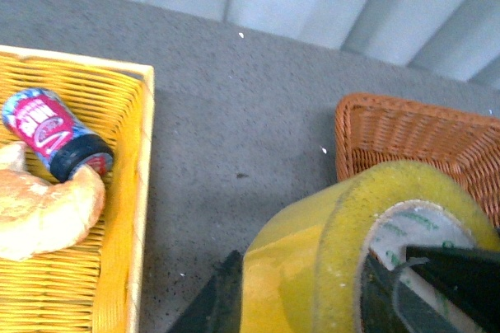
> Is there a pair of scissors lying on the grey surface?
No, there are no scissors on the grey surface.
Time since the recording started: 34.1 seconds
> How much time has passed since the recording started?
34.1 seconds have passed since the recording started.
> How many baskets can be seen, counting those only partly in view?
There are two baskets in view.
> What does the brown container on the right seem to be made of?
It seems to be made of woven wicker or a wicker-like plastic.
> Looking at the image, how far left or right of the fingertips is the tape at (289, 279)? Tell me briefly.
Maybe 0.3 centimetres to the left.
